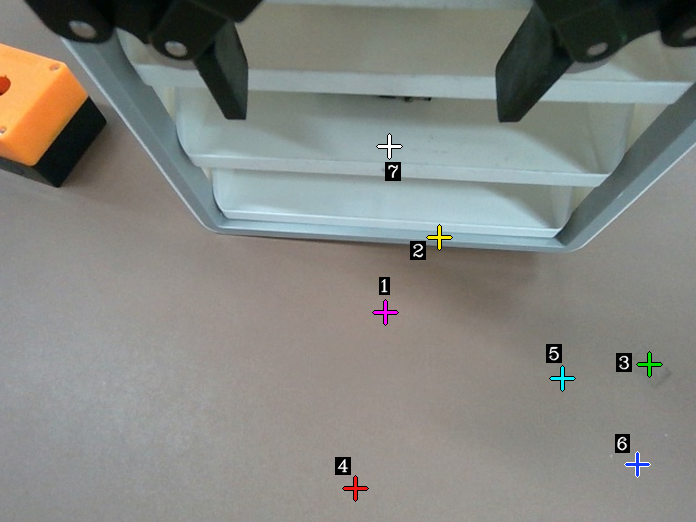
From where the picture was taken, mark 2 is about 31.5 cm away.
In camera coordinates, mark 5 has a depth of 29.2 cm.
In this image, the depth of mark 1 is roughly 31.1 cm.
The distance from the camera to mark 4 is 26.5 cm.
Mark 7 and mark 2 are 8.9 cm apart.
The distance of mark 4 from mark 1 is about 11.7 cm.
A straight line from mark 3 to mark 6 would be 6.9 cm long.
